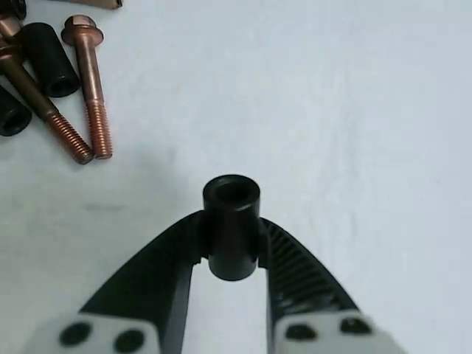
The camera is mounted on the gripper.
The object referred to as the sleeve is roughly 1.7 inches long.
A grasp on the sleeve requires a jaw opening of about 0.9 inches.
